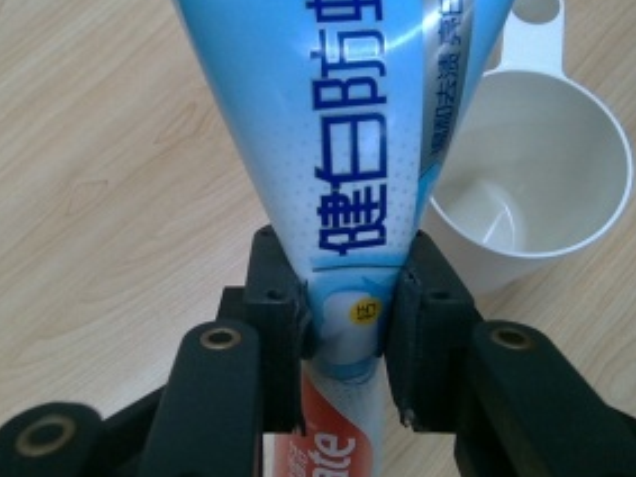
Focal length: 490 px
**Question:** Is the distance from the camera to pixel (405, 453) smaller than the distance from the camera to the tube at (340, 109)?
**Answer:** no

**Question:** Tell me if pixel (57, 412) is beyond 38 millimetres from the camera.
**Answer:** yes

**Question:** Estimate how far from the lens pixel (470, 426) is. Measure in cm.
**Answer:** 7.6 centimetres

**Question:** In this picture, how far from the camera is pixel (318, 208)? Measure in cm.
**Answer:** 8.3 centimetres

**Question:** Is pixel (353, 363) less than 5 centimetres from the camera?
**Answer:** no

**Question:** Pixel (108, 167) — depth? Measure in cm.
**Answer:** 29.7 centimetres

